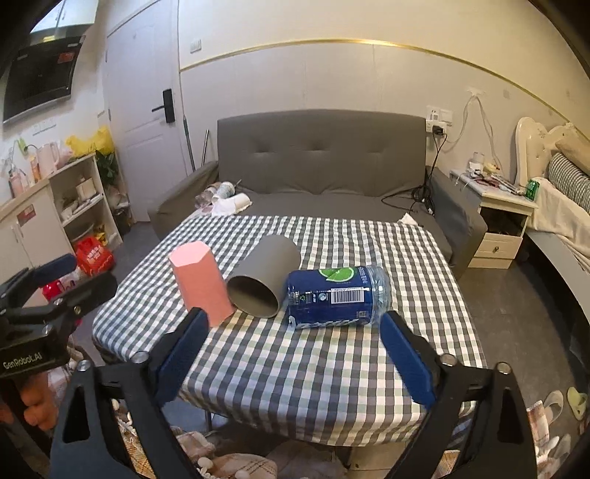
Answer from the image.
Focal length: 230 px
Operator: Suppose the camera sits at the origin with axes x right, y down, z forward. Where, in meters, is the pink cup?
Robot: (-0.108, 0.036, 0.239)
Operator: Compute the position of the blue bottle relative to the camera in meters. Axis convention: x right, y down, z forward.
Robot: (0.041, 0.051, 0.230)
